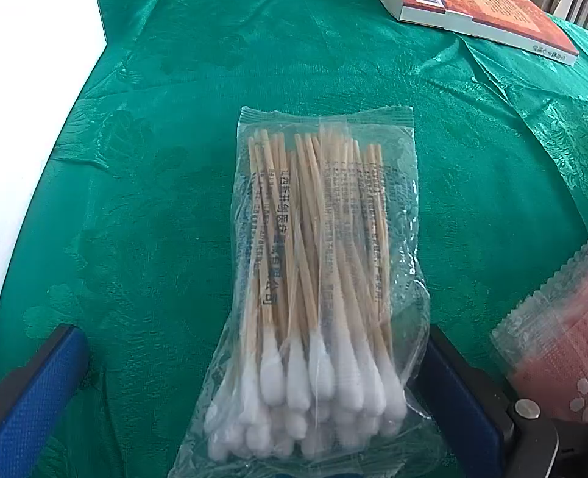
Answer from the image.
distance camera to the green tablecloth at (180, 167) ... 148 mm
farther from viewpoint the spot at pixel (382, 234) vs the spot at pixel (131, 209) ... The spot at pixel (131, 209)
